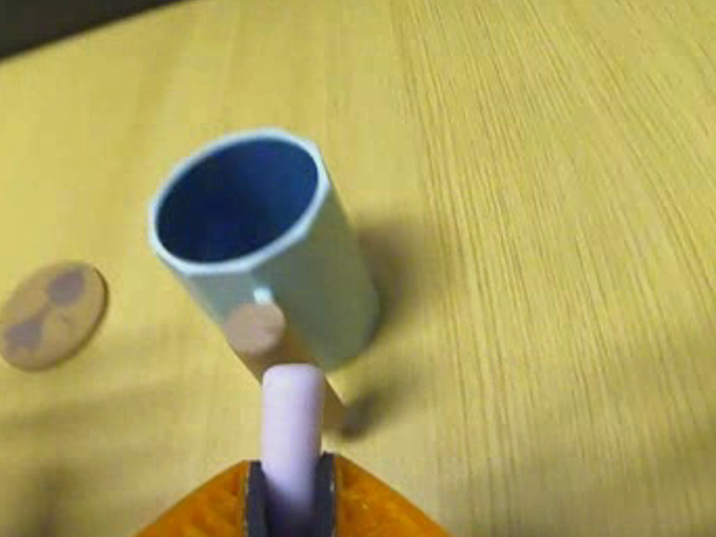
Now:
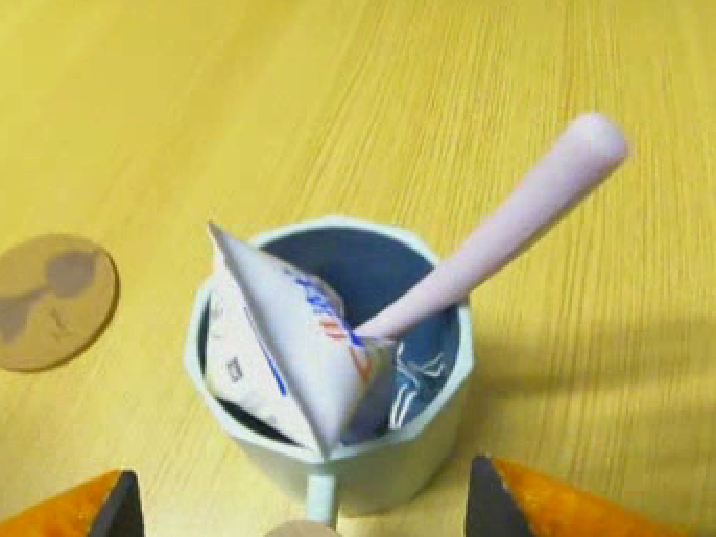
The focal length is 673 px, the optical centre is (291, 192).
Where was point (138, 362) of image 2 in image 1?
[137, 326]
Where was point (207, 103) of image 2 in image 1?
[134, 141]
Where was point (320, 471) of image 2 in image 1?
[254, 282]
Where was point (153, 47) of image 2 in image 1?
[79, 116]
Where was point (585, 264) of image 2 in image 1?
[444, 152]
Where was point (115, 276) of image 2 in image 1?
[101, 278]
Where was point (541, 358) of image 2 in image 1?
[431, 221]
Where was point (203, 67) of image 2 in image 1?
[122, 118]
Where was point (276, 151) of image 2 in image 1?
hidden
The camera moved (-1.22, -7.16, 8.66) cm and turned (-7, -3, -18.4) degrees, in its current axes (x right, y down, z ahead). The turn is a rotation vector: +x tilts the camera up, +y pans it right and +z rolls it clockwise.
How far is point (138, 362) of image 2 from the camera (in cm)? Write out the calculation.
In image 1: (137, 326)
Lens distortion: too large to triangulate
Depth ≈ 27.8 cm
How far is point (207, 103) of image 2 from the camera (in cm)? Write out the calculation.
In image 1: (134, 141)
Lens distortion: too large to triangulate
Depth ≈ 39.5 cm
